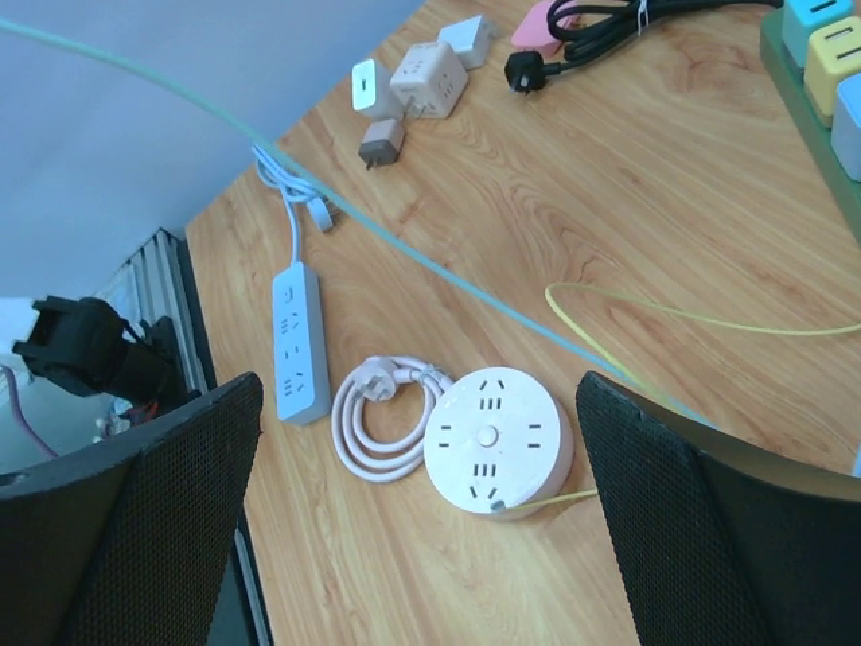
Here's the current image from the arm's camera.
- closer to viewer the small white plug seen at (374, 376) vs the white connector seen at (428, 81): small white plug
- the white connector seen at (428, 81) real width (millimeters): 71
